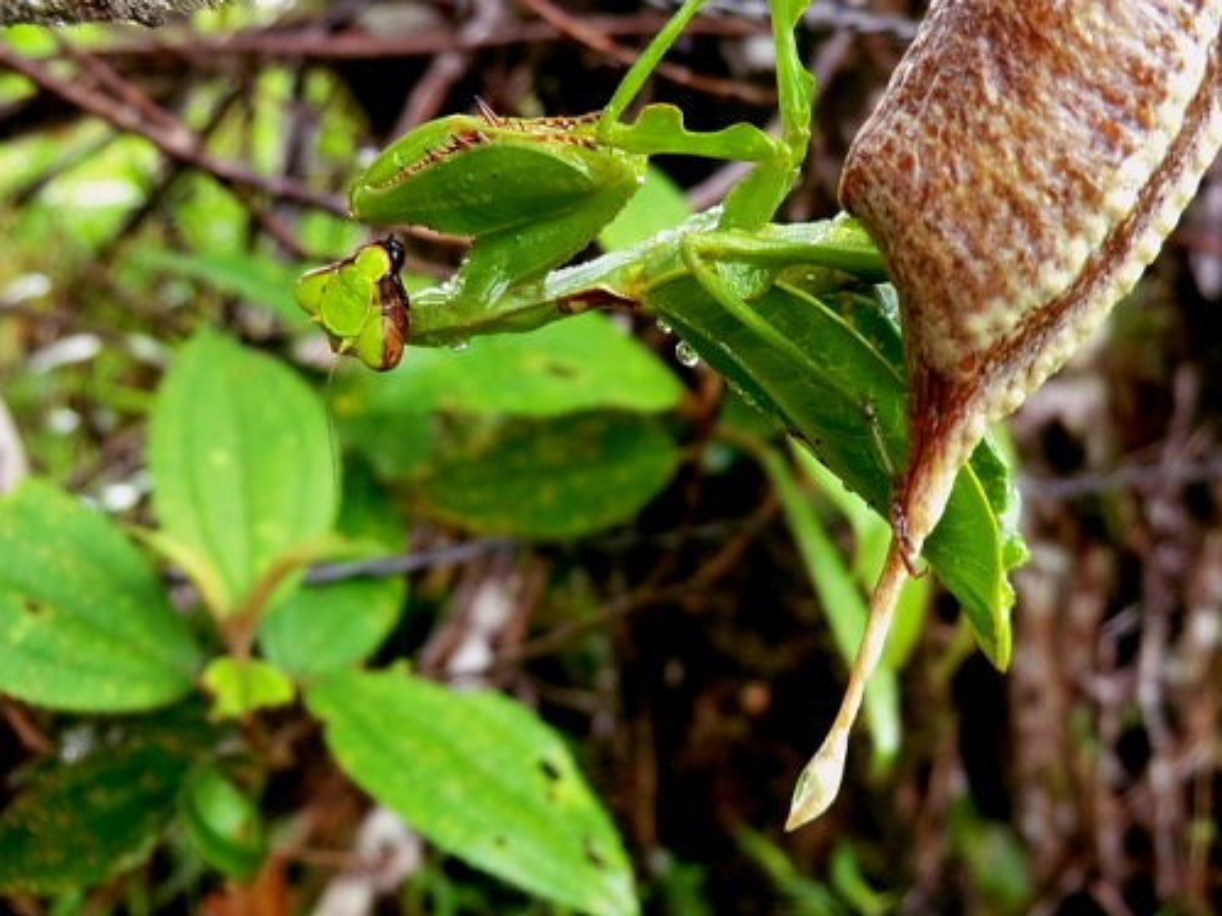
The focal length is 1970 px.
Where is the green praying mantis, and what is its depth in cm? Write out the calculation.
Pixel: (686, 285)
Edges: (451, 116), (1017, 542)
Size in the image = sqrt((1017 - 451)**2 + (542 - 116)**2) = 708 px
Actual size ~ 4.2 cm
Distance from the camera = focal length * actual size / size in the image = 1970 * 4.2 / 708 = 11.7 cm
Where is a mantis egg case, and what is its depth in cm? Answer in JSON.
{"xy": [1068, 89], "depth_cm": 10.4}
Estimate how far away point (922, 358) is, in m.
0.108
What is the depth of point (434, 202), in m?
0.116
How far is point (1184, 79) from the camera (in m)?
0.105
